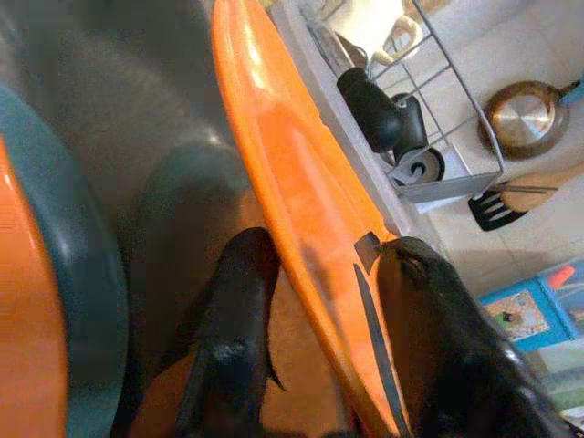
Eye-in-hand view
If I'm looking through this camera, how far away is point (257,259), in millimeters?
Looks like 77 mm.
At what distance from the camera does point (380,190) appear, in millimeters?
Close to 317 mm.
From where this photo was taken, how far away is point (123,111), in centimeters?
20.6 cm, roughly.
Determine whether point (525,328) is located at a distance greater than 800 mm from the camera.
no
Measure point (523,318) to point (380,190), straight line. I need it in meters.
My estimate is 0.417 m.
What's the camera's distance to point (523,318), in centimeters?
That's 56.7 cm.
